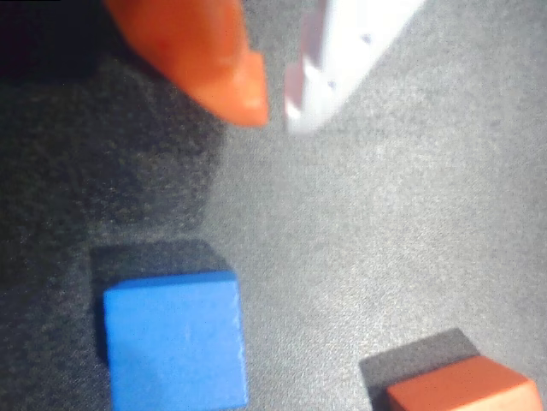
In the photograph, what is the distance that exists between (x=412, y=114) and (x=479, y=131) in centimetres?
1.2

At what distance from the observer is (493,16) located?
94 mm

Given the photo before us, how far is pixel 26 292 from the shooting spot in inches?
3.69

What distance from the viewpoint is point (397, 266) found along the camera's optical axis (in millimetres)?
92

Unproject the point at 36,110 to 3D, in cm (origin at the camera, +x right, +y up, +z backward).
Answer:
(-4.4, 1.6, -9.3)

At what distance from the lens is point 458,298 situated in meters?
0.09

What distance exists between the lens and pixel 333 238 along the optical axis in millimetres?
92

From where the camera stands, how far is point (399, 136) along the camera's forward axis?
93 millimetres

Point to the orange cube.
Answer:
(461, 390)

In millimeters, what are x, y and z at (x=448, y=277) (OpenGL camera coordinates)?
(26, -12, -93)

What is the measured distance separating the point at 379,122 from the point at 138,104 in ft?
0.13

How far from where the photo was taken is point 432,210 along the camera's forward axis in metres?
0.09

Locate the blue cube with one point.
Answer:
(174,338)

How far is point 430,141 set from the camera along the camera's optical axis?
9.3 cm
